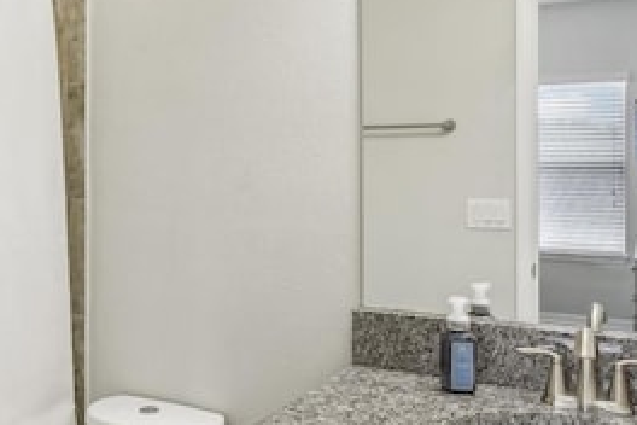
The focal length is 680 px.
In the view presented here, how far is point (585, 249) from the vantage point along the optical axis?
1399mm

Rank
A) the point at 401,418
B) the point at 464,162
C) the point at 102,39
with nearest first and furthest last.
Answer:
1. the point at 401,418
2. the point at 464,162
3. the point at 102,39

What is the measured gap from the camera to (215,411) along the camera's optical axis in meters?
1.68

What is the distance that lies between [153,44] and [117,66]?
0.13 m

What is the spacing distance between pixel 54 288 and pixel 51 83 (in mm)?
533

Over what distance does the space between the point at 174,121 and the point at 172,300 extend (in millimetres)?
456

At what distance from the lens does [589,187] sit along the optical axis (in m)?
1.40

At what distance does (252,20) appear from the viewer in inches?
62.8

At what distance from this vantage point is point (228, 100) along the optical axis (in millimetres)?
1632

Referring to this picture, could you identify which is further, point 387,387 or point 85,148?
point 85,148

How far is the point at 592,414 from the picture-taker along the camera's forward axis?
4.13 feet

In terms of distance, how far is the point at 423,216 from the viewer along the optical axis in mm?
1516

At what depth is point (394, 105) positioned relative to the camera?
1505mm

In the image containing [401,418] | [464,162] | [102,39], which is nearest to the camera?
[401,418]

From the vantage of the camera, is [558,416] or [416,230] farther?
[416,230]

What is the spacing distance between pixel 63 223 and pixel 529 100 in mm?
1161

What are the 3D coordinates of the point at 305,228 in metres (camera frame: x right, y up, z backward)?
(-0.04, -0.03, -1.57)

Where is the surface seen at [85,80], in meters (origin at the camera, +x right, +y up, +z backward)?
(-0.64, 0.36, -1.79)

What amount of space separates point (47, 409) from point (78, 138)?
716mm

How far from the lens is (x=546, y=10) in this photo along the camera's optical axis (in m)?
1.40

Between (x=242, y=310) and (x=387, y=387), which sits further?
(x=242, y=310)

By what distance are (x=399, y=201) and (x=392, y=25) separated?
0.38 metres

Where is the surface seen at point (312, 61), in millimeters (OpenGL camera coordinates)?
(-21, 345, -1545)
